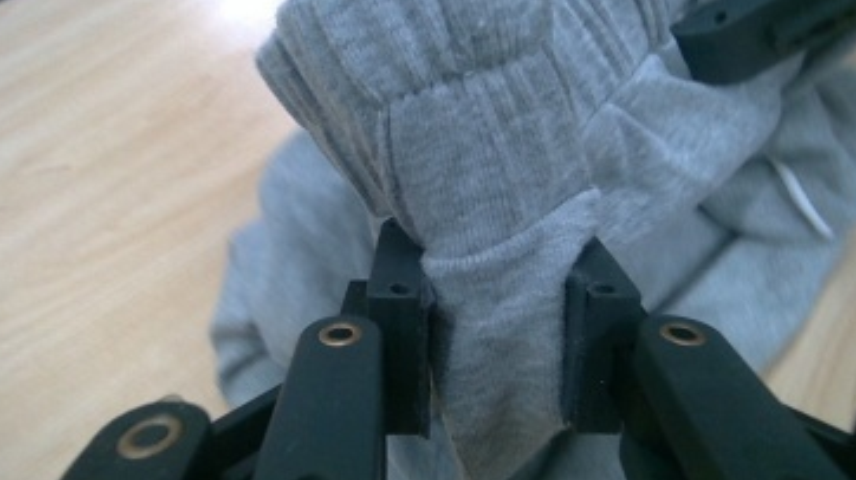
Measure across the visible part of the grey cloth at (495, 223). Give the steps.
Real size ≈ 19.6 cm
Endpoints: (256, 223), (852, 223)
Size in the image = 852 - 256 = 596 px
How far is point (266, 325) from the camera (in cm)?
16.4
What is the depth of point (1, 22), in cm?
30.6
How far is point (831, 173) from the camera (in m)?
0.15
